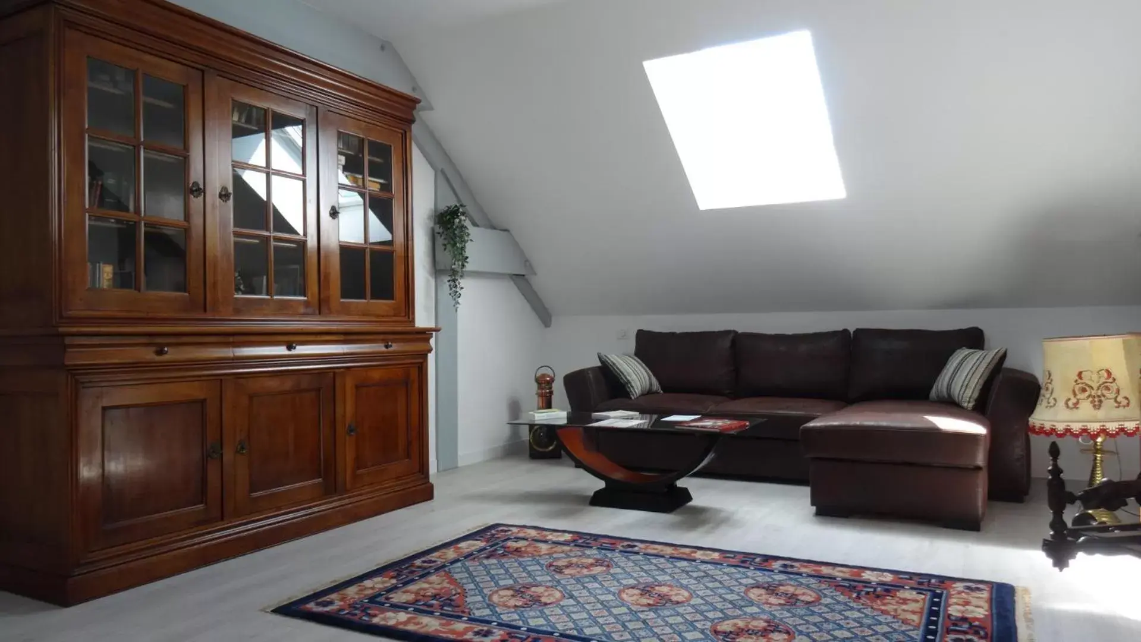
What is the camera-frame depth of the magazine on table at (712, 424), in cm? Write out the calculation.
Edge pixels: (678, 422), (748, 427)
True size across the view ≈ 33.7 cm
Apparent size = sqrt((748 - 678)^2 + (427 - 422)^2) = 70 px
Focal length ≈ 840 px
Distance from the camera = focal length * true size / apparent size = 840 * 33.7 / 70 = 404.4 cm
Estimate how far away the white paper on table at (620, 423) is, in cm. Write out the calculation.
Edge pixels: (592, 423), (643, 423)
True size across the view ≈ 25.1 cm
Apparent size = 643 - 592 = 51 px
Distance from the camera = focal length * true size / apparent size = 840 * 25.1 / 51 = 413.4 cm
